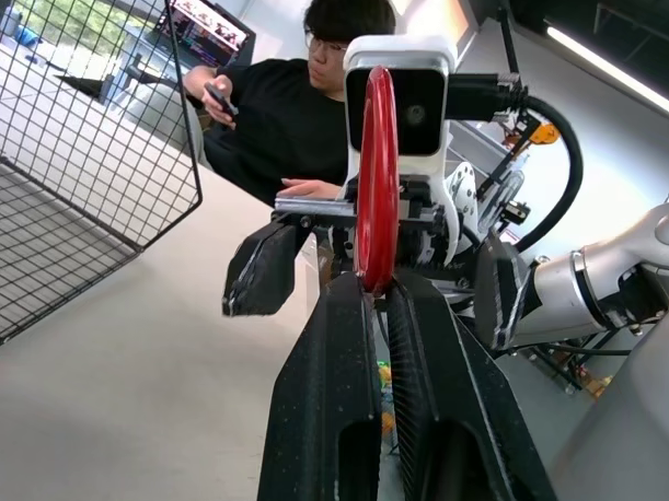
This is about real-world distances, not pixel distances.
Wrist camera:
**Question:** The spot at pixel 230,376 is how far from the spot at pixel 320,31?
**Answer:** 855 mm

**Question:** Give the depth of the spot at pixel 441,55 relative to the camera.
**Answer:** 162 mm

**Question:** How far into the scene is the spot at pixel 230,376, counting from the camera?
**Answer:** 301 mm

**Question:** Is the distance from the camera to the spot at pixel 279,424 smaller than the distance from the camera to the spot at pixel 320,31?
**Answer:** yes

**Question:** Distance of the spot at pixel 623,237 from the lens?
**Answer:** 294 mm

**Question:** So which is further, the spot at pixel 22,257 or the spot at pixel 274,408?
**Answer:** the spot at pixel 22,257

